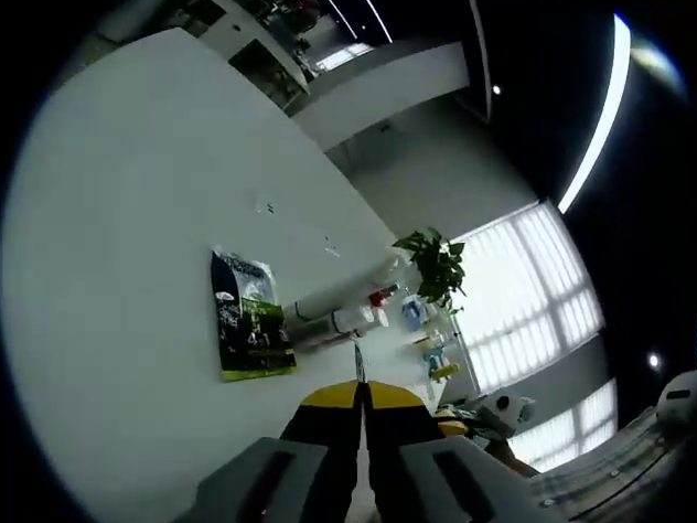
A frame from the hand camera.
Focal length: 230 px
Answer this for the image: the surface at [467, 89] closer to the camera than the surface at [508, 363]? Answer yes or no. No
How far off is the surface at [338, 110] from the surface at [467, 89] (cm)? 202
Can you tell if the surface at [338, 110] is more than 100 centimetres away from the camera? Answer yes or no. Yes
